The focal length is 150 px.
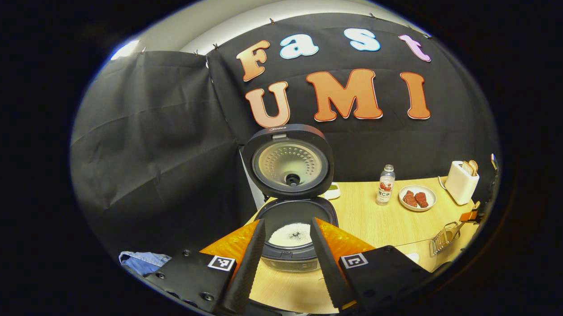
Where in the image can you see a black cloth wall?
[152,131]

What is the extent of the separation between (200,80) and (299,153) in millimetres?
1024

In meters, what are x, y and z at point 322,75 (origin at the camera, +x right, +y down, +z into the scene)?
(0.205, -0.471, 0.591)

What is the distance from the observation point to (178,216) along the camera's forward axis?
55.9cm

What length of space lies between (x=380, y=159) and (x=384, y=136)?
145 mm

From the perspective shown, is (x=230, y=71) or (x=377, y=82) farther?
(x=230, y=71)

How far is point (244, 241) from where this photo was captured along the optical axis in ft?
0.321

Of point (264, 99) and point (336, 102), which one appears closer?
point (336, 102)

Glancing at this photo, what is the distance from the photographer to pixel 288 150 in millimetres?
347

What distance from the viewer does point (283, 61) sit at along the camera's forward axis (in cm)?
66.2

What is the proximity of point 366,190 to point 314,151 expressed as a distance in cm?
52.2

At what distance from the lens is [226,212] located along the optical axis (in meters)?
0.901

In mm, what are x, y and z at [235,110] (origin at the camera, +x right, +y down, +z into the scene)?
(-341, -402, 974)

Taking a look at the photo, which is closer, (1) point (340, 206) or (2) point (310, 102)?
(1) point (340, 206)

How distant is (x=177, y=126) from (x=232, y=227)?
860 millimetres

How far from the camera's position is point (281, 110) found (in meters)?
0.803

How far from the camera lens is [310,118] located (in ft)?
2.369

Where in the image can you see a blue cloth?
(141,261)

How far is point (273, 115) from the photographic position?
2.779ft
